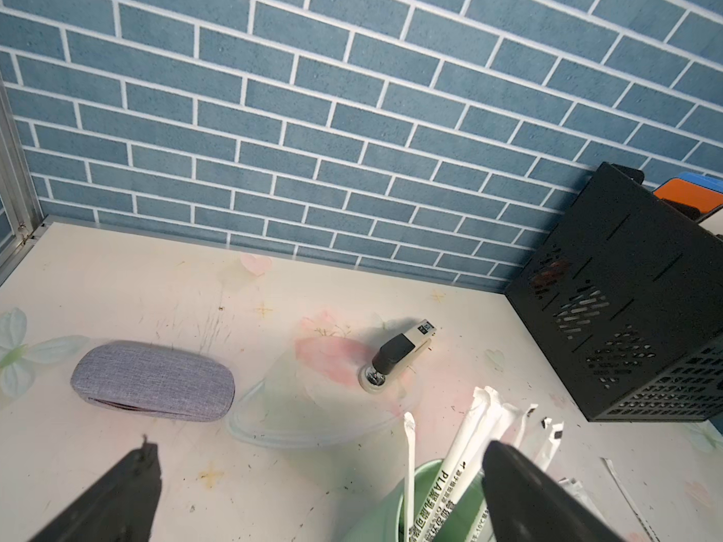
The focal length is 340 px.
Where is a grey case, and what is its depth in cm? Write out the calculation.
Position in the image: (144, 378)
Opposite edges: (76, 366), (233, 394)
Size in the image = sqrt((233 - 76)^2 + (394 - 366)^2) = 159 px
True size: about 16.0 cm
Depth = focal length * true size / size in the image = 340 * 16.0 / 159 = 34.2 cm
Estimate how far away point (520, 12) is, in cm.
42.5
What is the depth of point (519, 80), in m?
0.476
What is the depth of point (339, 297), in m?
0.564
